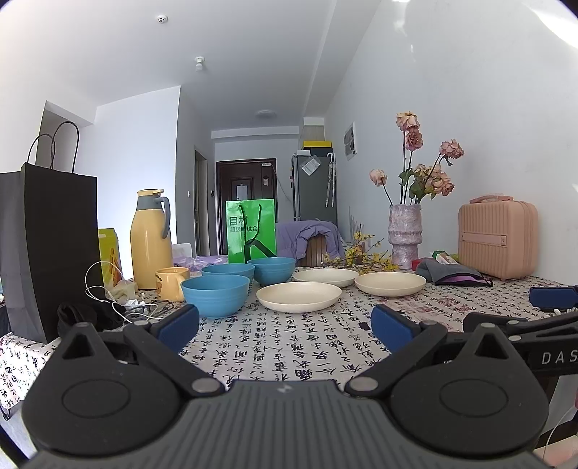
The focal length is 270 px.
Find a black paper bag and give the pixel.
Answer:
(47, 245)

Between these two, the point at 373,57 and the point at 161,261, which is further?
the point at 373,57

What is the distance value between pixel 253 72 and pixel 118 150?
6.302 feet

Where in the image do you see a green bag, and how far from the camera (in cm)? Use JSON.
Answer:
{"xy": [251, 231], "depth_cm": 91.2}

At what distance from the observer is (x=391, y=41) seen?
1.360 meters

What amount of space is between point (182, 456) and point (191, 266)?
935 millimetres

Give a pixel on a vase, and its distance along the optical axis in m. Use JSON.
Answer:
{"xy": [405, 235], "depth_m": 0.895}

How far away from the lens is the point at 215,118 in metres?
4.006

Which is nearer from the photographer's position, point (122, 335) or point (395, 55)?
point (122, 335)

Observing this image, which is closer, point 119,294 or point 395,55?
point 119,294

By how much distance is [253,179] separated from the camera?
511.3 cm

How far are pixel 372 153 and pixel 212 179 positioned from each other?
138.97 inches

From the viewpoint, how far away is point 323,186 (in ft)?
11.265

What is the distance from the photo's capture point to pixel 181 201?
122.04 inches

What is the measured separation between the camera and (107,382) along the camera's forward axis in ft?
0.163

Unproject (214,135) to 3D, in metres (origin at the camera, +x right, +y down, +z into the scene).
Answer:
(-1.334, -1.968, 4.654)

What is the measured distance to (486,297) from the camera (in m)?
0.498

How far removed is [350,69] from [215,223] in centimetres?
357.7

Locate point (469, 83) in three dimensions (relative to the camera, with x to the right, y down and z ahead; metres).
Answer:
(0.766, -0.655, 0.790)

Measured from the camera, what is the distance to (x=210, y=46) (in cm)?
207.4
